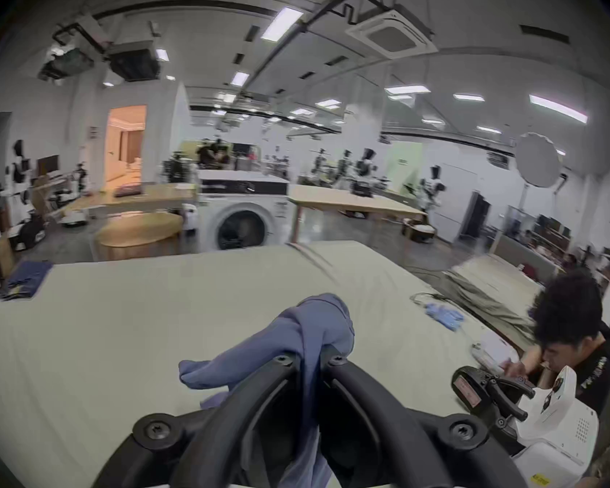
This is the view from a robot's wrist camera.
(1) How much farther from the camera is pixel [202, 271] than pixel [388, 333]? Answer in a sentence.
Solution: The depth gap between pixel [388, 333] and the farther pixel [202, 271] is 159 mm.
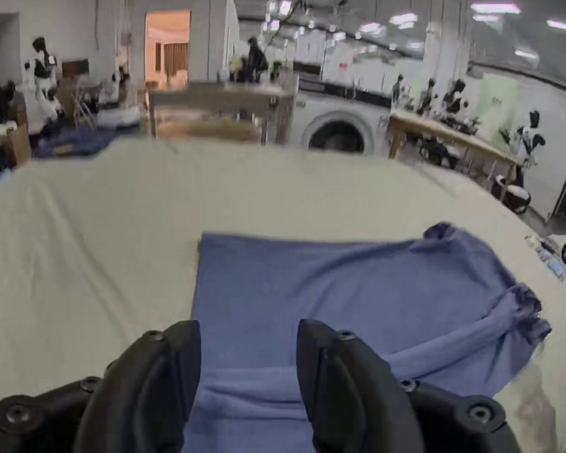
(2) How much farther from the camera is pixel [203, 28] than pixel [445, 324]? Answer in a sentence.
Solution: The depth gap between pixel [445, 324] and the farther pixel [203, 28] is 3875 mm.
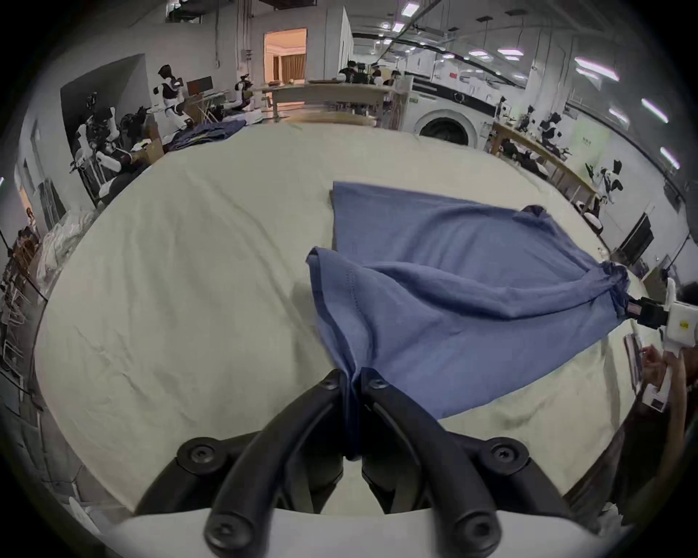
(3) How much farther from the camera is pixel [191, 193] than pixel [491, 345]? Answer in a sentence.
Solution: The depth gap between pixel [491, 345] and the farther pixel [191, 193] is 141 mm.
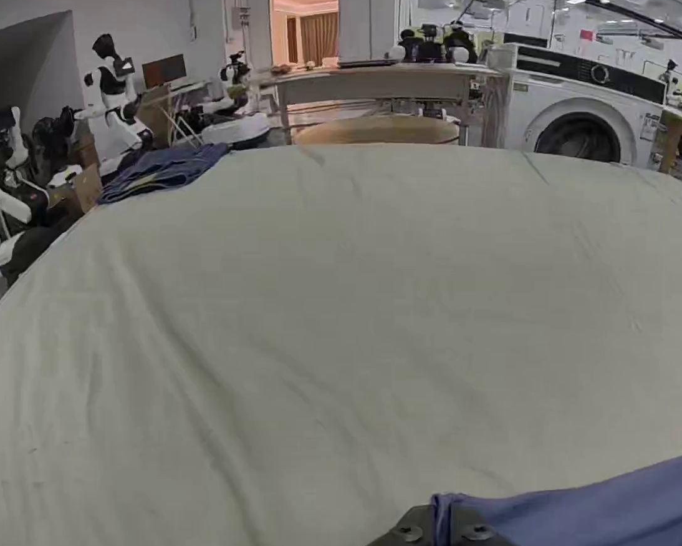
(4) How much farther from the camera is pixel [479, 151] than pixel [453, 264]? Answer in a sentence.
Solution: The depth gap between pixel [453, 264] and the farther pixel [479, 151] is 396 mm.
